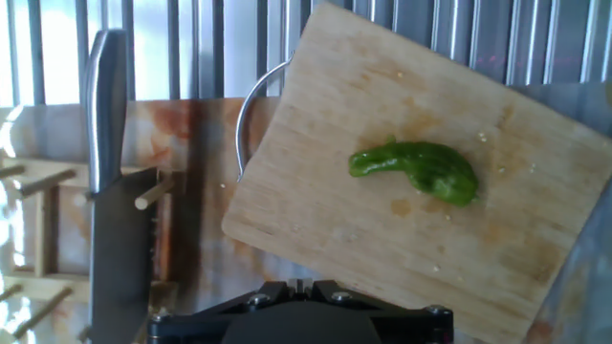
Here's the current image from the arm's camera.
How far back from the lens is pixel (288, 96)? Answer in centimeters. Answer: 39.5 centimeters
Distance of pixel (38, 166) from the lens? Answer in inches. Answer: 15.2 inches
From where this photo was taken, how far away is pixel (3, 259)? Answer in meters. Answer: 0.411 meters
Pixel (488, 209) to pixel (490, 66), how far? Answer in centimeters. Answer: 14.1 centimeters
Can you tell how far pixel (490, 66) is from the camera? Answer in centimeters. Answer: 42.4 centimeters
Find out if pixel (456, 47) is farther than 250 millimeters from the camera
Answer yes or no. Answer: yes
